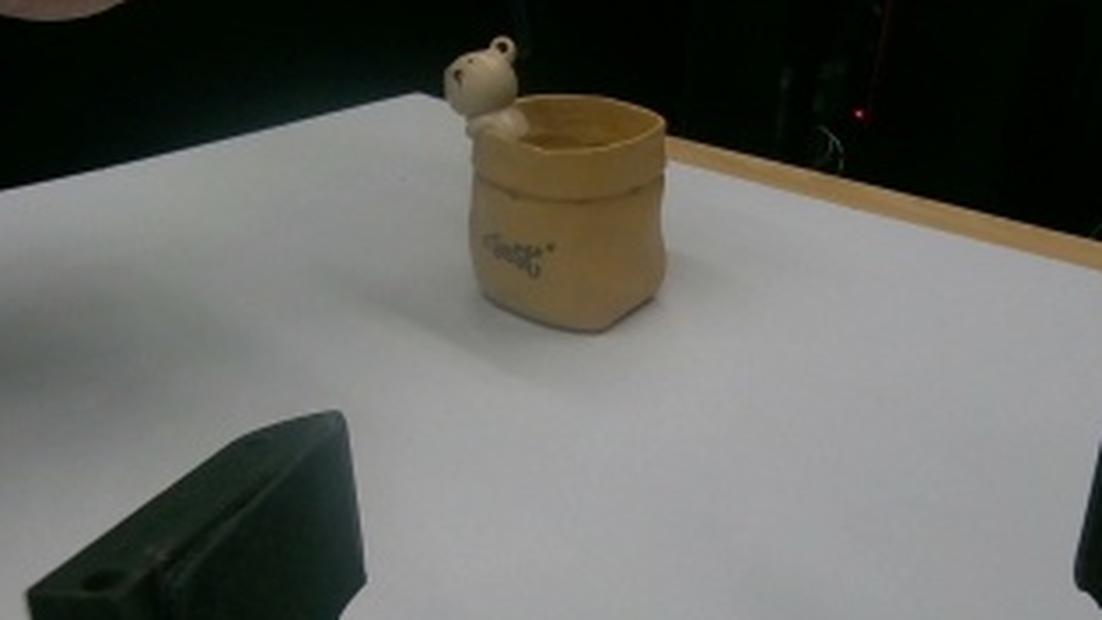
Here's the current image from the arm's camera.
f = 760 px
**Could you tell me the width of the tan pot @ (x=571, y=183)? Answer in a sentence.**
The width across the tan pot @ (x=571, y=183) works out to 8 centimeters.

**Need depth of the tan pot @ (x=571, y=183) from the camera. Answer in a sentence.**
In camera coordinates, the tan pot @ (x=571, y=183) has a depth of 28 centimeters.

